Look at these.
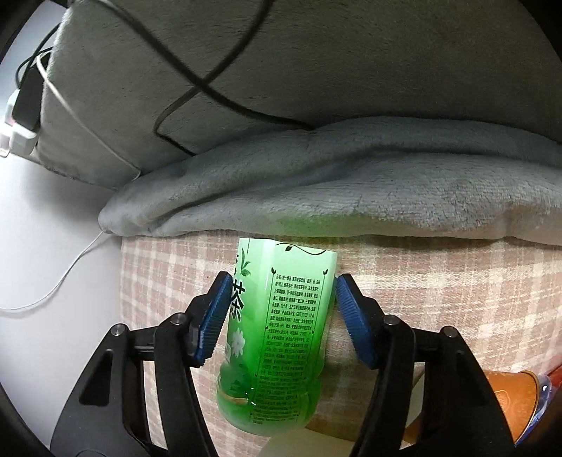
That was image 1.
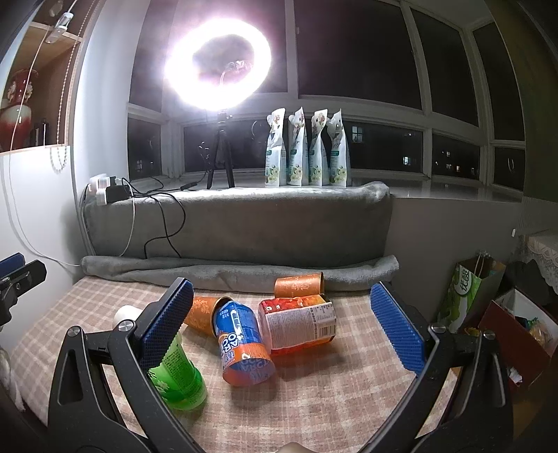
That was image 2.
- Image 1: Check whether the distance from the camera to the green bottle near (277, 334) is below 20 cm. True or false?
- True.
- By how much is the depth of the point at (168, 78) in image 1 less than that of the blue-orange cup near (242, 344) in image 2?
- 16 cm.
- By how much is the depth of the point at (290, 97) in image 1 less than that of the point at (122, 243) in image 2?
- 39 cm.
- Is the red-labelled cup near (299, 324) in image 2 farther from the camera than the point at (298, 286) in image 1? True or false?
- True.
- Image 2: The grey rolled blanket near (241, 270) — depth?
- 44 cm.
